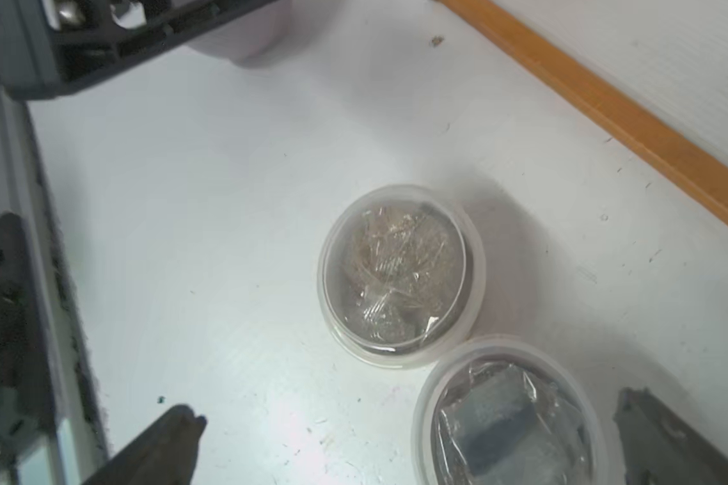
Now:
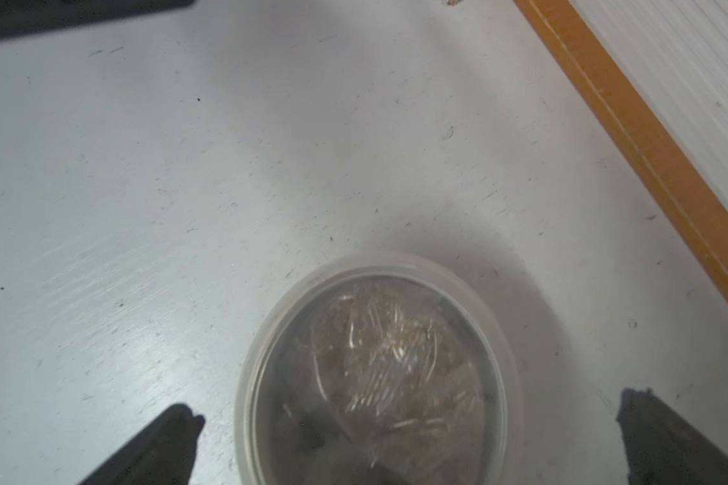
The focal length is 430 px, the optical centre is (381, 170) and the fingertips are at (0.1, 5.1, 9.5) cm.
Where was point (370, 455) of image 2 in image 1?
[389, 288]
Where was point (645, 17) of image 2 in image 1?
[578, 7]
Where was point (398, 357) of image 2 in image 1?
[399, 236]
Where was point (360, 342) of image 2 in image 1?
[378, 233]
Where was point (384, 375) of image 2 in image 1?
[393, 247]
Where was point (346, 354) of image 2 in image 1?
[371, 241]
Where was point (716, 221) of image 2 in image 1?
[640, 123]
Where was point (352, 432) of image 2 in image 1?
[378, 279]
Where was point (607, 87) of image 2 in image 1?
[544, 58]
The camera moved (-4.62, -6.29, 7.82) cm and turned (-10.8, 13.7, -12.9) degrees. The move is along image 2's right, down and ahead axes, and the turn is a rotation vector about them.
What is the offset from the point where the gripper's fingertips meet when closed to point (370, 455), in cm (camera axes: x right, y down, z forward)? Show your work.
In image 1: (389, 288)
Lens distortion: small
Corrected for the turn = (389, 288) rotated by (10.8, -13.7, 12.9) degrees = (269, 194)
Shift in y = 194 - 455 = -261 px
Pixels from centre = 194 - 170 = 24 px
Depth = (focal length * move down - pixels from centre * move ahead) / shift = (430 * (-6.29) - 24 * 7.82) / (-261) = (-2704.7 - 187.68) / (-261) = -2892.38 / (-261) = 11.1 cm
Right of the camera: about -0.3 cm
Down from the camera: about 6.9 cm
From the fingertips = (right, down, depth) - fingertips = (-0.3, 6.9, 11.1) - (0.1, 5.1, 9.5) = (-0.4, 1.8, 1.6) cm
If I closed now, would that point be between the fingertips? no
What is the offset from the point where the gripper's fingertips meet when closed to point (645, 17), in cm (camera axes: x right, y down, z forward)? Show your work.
In image 1: (578, 7)
Lens distortion: small
Corrected for the turn = (578, 7) rotated by (10.8, -13.7, 12.9) degrees = (514, -35)
Shift in x = 514 - 645 = -131 px
Pixels from centre = 514 - 381 = 133 px
Depth = (focal length * move right - pixels from centre * move ahead) / shift = (430 * (-4.62) - 133 * 7.82) / (-131) = (-1986.6 - 1040.06) / (-131) = -3026.66 / (-131) = 23.1 cm
Right of the camera: about 14.1 cm
Down from the camera: about -7.7 cm
From the fingertips = (right, down, depth) - fingertips = (14.1, -7.7, 23.1) - (0.1, 5.1, 9.5) = (14.0, -12.8, 13.6) cm
If I closed now, would that point be between the fingertips? no
